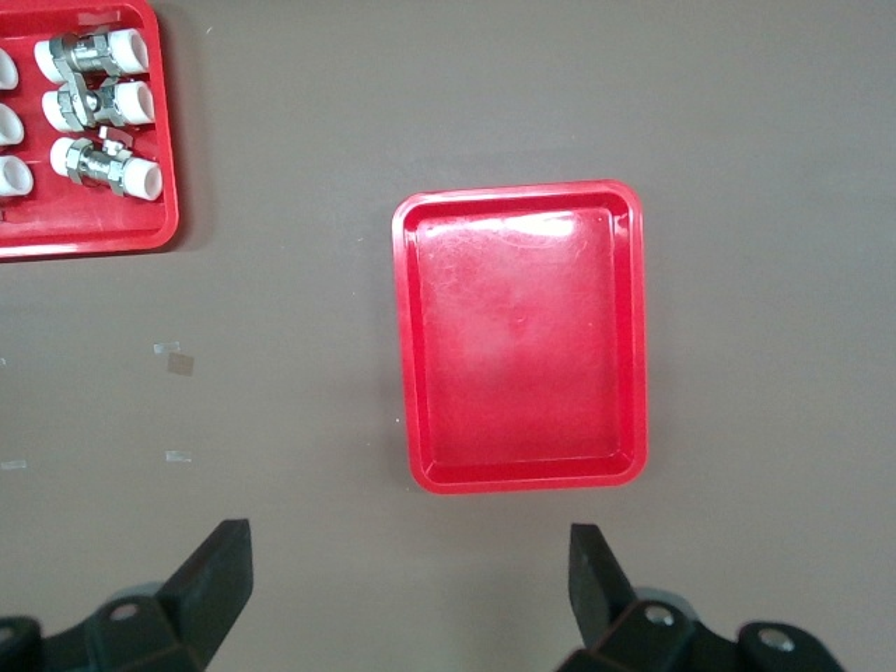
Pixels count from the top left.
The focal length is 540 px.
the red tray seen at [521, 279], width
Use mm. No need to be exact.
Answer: 262 mm
